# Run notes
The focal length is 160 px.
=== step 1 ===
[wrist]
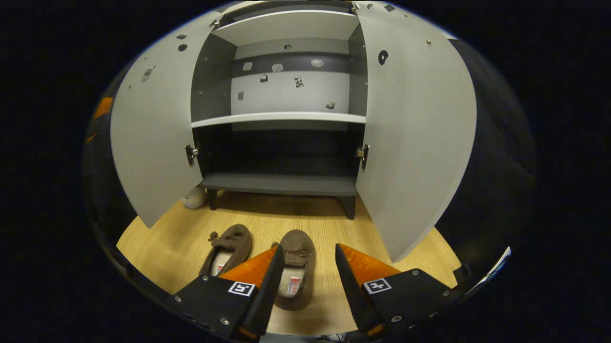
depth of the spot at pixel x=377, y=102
Roughly 26 cm.
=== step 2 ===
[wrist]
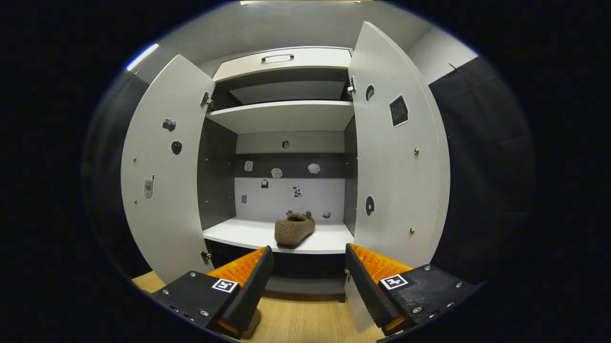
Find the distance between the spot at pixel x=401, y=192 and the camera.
Roughly 18 cm from the viewpoint.
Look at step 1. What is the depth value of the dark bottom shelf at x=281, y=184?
That's 46 cm.
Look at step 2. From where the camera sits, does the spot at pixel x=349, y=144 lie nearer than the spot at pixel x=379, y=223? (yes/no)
no
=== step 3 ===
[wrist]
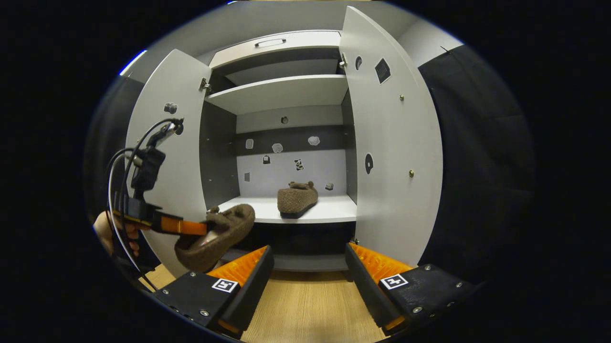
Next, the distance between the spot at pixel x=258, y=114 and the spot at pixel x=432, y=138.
About 73 cm.
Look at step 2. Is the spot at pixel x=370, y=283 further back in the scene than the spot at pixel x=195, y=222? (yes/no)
no
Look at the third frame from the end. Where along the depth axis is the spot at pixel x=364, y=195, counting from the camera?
It's about 37 cm away.
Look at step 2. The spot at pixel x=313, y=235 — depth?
Roughly 50 cm.
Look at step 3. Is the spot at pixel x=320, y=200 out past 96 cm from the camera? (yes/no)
no
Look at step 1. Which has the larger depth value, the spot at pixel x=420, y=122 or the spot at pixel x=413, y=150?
The farther one is the spot at pixel x=413, y=150.
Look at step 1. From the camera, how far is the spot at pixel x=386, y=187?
The depth is 26 cm.
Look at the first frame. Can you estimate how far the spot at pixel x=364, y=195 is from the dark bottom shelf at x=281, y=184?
About 24 cm, straight-line.
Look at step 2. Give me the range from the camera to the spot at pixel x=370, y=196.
Looks like 29 cm.
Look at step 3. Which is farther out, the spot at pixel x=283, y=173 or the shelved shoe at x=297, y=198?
My answer is the spot at pixel x=283, y=173.
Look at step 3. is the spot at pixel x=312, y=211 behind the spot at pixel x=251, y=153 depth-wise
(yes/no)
no
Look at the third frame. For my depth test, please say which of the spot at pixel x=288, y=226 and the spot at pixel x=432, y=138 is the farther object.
The spot at pixel x=288, y=226 is more distant.
